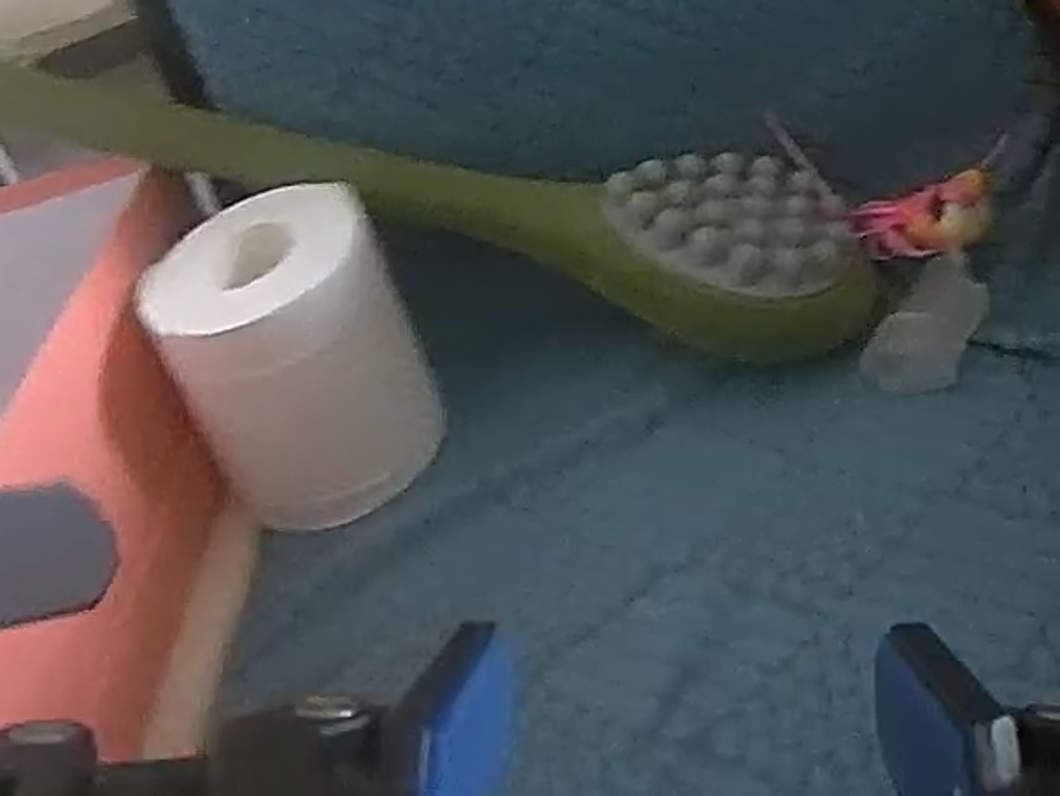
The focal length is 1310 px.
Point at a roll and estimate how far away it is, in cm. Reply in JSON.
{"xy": [277, 314], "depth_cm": 44.7}
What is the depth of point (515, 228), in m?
0.512
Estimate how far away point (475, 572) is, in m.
0.467
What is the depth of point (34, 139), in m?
0.537
